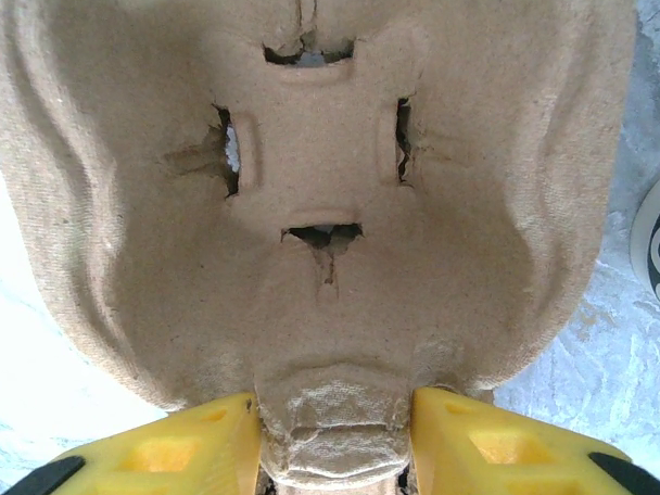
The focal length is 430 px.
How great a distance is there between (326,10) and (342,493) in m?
0.141

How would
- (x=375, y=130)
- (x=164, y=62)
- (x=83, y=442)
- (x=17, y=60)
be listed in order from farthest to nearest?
(x=83, y=442) → (x=375, y=130) → (x=164, y=62) → (x=17, y=60)

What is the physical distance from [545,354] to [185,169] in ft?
0.483

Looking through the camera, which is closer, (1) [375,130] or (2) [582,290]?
(2) [582,290]

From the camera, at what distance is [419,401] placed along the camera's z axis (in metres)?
0.085

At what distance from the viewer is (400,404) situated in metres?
0.087

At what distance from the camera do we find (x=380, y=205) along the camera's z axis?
0.115m

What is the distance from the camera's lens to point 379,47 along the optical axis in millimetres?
99

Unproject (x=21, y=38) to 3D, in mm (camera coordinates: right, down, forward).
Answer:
(-47, -32, 64)

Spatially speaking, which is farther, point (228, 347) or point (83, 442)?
point (83, 442)

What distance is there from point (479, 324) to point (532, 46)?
54 millimetres

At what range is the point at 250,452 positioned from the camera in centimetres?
8.4

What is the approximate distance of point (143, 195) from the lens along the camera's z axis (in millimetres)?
82

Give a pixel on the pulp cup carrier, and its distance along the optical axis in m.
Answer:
(330, 198), 0.114 m

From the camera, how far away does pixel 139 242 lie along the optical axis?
83 mm

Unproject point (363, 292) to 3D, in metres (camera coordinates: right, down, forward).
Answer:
(0.008, 0.011, 0.102)

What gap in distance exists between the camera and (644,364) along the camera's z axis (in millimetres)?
165

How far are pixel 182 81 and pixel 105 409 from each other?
5.40 inches
